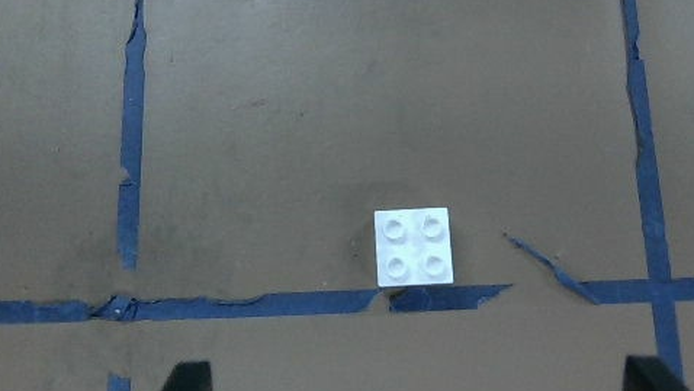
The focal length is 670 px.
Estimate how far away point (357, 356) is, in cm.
29.2
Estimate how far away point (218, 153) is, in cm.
31.4
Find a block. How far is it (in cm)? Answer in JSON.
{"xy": [411, 237], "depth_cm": 28.2}
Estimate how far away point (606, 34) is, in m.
0.320
